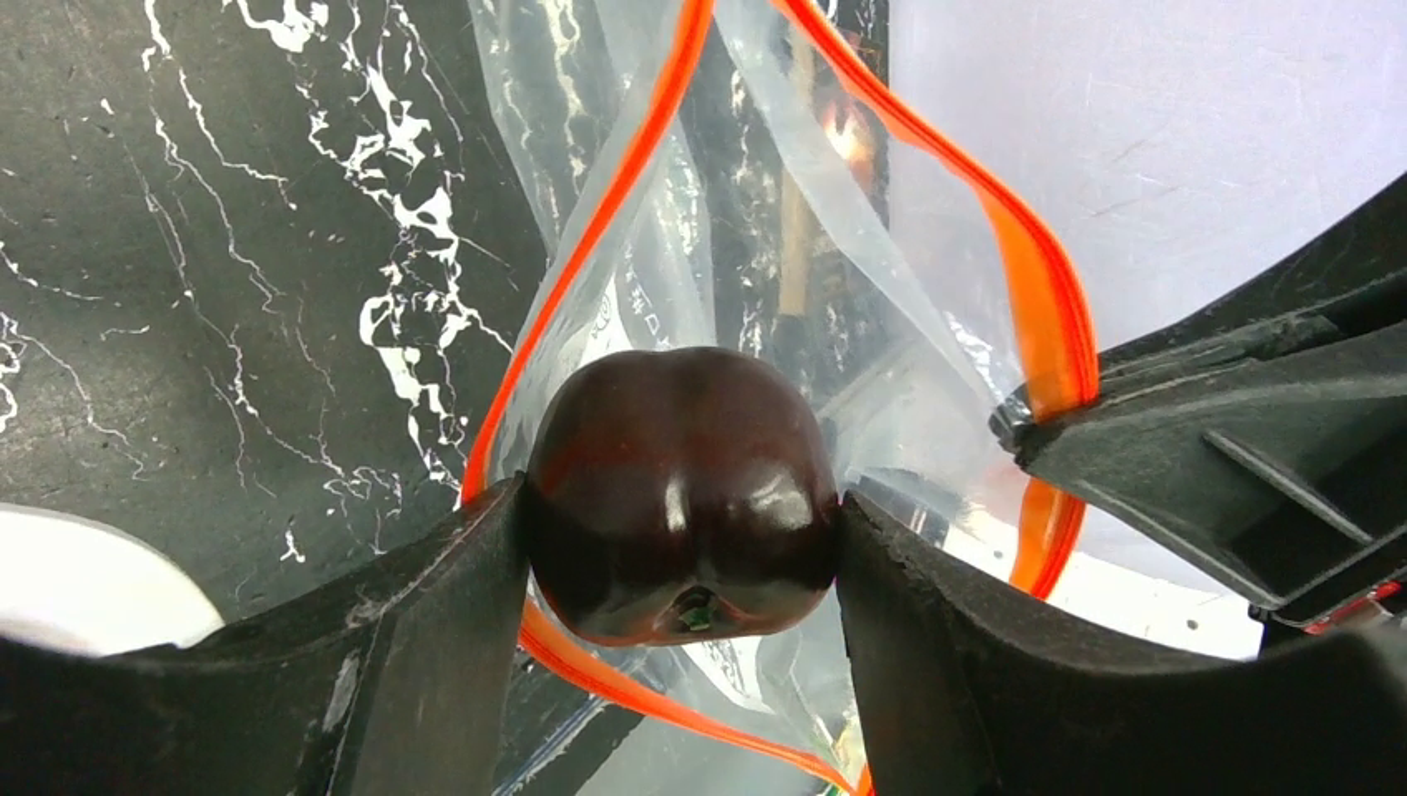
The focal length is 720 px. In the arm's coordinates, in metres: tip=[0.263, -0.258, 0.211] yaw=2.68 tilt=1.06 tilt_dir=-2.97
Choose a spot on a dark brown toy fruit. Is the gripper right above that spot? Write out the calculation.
Dark brown toy fruit: pixel (681, 473)
Spot straight below the gripper: (243, 356)
Offset right in the picture ~ -0.019 m (measured parallel to the ground, though from here the point appears right of the landing spot)
Offset up in the picture ~ 0.016 m (measured parallel to the ground, though from here the point appears below the landing spot)
Picture right, in the arm's axes = (cos(yaw), sin(yaw)) = (cos(2.68), sin(2.68)) = (-0.895, 0.445)
Picture up, in the arm's axes = (-sin(yaw), cos(yaw)) = (-0.445, -0.895)
Move = offset right * picture right + offset up * picture up = -0.019 * (-0.895, 0.445) + 0.016 * (-0.445, -0.895) = (0.010, -0.023) m
Target = tip + move = (0.263, -0.258) + (0.010, -0.023) = (0.273, -0.281) m
Distance to move = sqrt(0.010**2 + (-0.023)**2) = 0.025 m
Lined up (within 0.02 m)? 0.025 >= 0.02, so no
